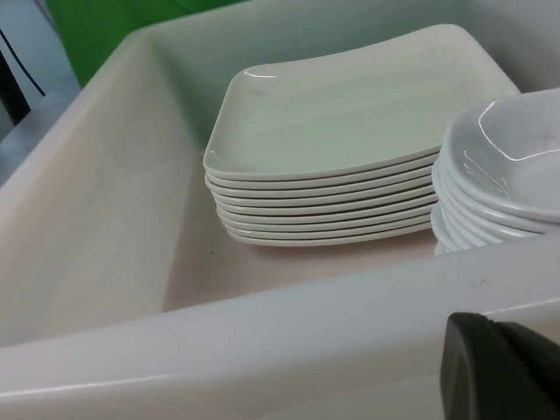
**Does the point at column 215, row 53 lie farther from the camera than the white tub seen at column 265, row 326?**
Yes.

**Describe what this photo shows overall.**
A large white basin or tub holds a stack of rectangular white plates with rounded corners. To the right is a stack of round white dishes, partly cut off by the edge of the photo. A bright green surface shows in the background at the upper left, and a dark gripper part is at the lower right.

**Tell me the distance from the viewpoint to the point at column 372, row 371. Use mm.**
Roughly 134 mm.

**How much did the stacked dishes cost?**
The photo can't tell me what the dishes cost.

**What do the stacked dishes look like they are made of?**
Glazed ceramic or similar

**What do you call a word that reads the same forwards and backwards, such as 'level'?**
A word that reads the same in both directions is called a palindrome.

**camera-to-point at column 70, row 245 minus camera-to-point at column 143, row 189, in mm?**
Roughly -114 mm.

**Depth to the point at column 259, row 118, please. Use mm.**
Roughly 476 mm.

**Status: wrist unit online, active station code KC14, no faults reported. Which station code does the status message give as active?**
KC14

